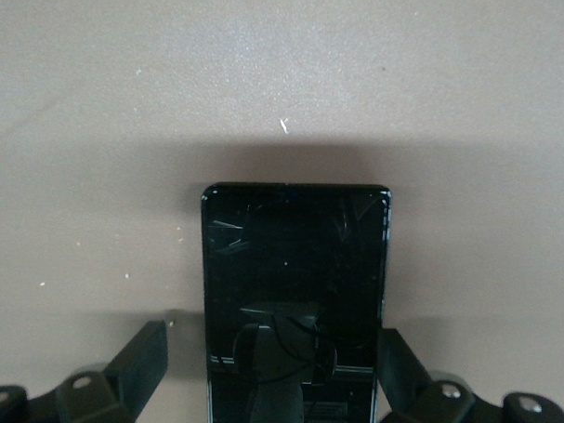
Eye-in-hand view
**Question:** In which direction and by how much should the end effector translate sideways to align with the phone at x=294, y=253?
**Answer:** right 0.8 cm

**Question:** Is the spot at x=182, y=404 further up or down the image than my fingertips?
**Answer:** down

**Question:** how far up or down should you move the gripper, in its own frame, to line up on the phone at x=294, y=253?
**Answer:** up 4.4 cm

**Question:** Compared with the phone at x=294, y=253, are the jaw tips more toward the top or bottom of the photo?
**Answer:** bottom

